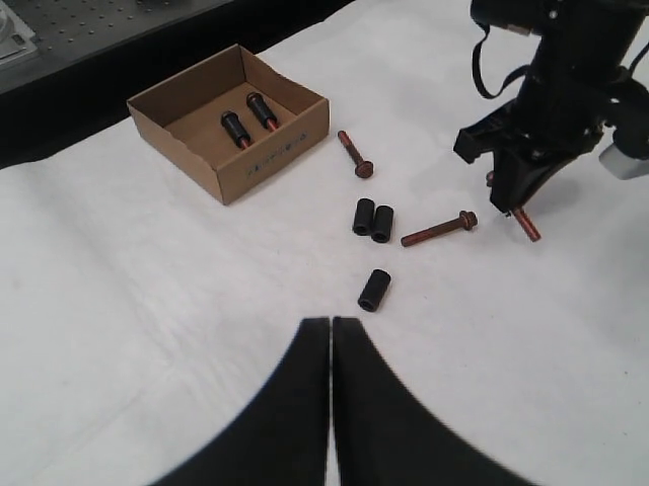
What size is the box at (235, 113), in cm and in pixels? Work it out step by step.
True span ≈ 16.1 cm
Endpoints: (168, 158), (288, 79)
Span in the image = √((288 − 168)² + (158 − 79)²) = 144 px
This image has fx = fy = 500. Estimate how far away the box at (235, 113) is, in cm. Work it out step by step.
Depth = focal length × true span / span in the image = 500 × 16.1 / 144 = 55.9 cm
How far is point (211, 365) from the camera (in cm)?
40.6
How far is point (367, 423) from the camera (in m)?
0.07
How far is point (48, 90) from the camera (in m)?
0.57
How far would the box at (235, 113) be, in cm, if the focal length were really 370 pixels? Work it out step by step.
Depth = focal length × true span / span in the image = 370 × 16.1 / 144 = 41.4 cm
